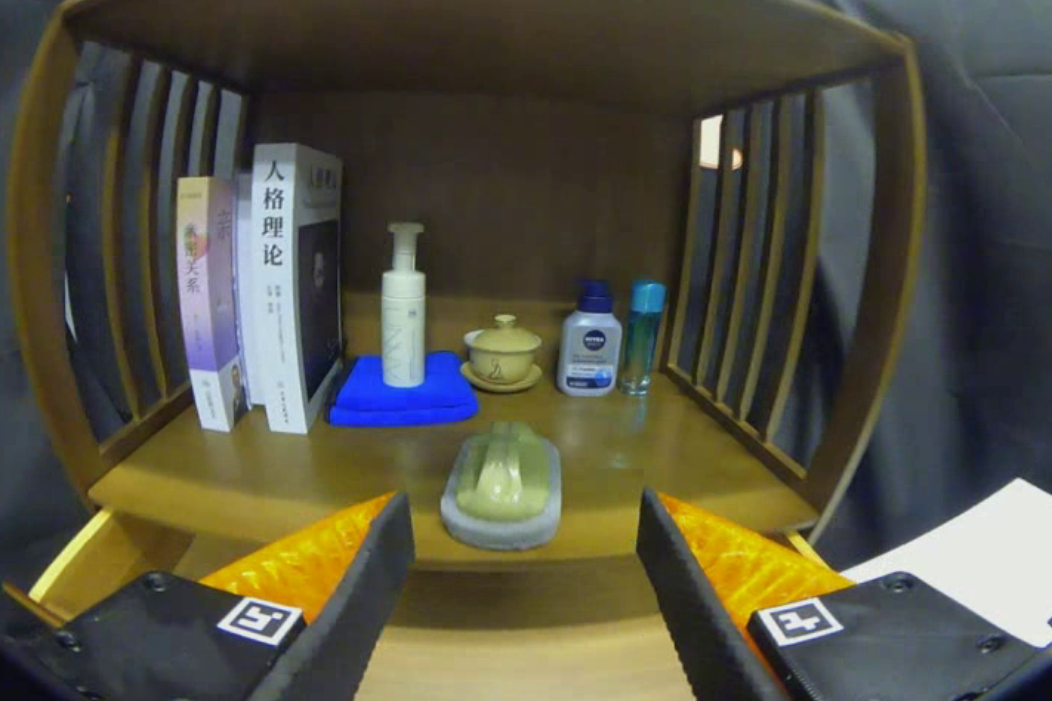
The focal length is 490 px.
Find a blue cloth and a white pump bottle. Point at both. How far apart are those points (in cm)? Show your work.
Blue cloth: pixel (370, 404), depth ≈ 40.0 cm
White pump bottle: pixel (403, 281), depth ≈ 44.4 cm
Difference in the image plane ≈ 12.7 cm
Depth difference = 44.4 - 40.0 = 4.4 cm
Distance = √(difference in the image plane² + depth difference²) = √(12.7² + 4.4²) = 13.4 cm
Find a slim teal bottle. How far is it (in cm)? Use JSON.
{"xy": [647, 293], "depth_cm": 48.6}
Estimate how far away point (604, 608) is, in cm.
32.0
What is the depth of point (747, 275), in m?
0.42
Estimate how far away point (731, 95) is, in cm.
39.9
